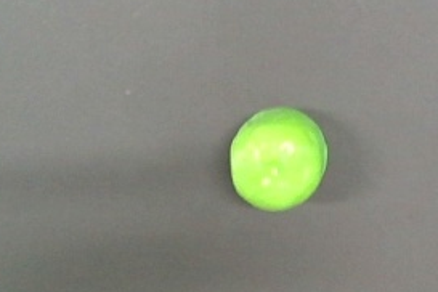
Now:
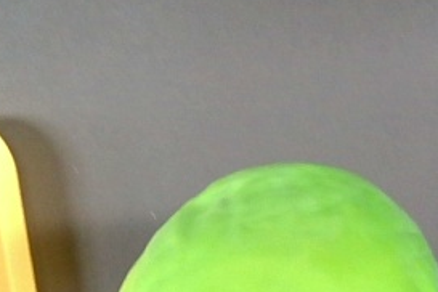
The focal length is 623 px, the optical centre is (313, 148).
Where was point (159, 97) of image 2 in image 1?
out of view
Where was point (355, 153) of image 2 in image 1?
[15, 29]
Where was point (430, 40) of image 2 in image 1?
out of view
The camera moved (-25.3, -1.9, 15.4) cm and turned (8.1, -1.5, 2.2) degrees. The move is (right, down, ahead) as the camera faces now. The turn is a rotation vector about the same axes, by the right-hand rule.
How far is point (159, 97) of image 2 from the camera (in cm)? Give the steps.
Same point in image 1: out of view, so can't triangulate
Estimated depth ~ 35.8 cm
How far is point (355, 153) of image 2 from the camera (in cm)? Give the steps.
Same point in image 1: (15, 29)
Lens distortion: small
With the camera's turn undone = (15, 29) rotated by (-8.1, 1.5, -2.2) degrees = (37, 130)
Parallax in x = 37 - 355 = -318 px
Pixels from centre = 37 - 313 = -276 px
Depth = (focal length * move right - pixels from centre * move ahead) / parallax = (623 * (-25.3) - (-276) * 15.4) / (-318) = (-15761.9 - (-4250.4)) / (-318) = -11511.5 / (-318) = 36.2 cm
